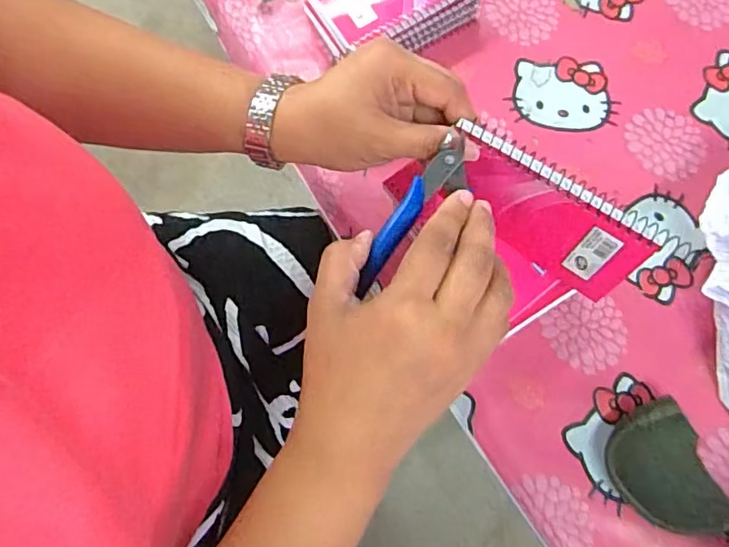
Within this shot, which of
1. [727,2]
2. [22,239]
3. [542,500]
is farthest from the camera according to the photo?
[727,2]

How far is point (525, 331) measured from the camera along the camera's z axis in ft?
1.42

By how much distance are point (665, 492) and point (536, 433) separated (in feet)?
0.30

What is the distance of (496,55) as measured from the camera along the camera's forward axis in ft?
1.62

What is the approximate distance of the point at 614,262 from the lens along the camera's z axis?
1.079 feet

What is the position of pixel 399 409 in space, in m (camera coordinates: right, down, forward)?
(0.017, 0.065, 0.267)

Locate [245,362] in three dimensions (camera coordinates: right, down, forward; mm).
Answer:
(-99, 74, 470)

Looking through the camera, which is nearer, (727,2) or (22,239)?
(22,239)

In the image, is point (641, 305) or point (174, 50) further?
point (641, 305)

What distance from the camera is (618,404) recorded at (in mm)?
412

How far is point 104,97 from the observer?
0.34 metres

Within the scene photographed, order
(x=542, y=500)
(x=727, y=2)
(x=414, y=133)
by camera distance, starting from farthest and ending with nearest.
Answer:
(x=727, y=2), (x=542, y=500), (x=414, y=133)

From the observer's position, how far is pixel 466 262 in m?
0.27

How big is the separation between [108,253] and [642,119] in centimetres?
43.5

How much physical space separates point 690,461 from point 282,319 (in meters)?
0.33

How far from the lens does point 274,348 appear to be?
48.3cm

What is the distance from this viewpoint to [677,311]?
0.43 meters

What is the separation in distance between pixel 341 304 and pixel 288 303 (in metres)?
0.21

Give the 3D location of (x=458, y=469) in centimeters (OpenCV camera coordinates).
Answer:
(18.3, 38.3, 109.2)

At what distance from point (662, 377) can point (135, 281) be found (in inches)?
14.68

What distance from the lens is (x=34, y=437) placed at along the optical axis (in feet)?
0.66

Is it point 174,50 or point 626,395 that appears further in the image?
point 626,395

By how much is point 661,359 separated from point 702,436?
0.06m
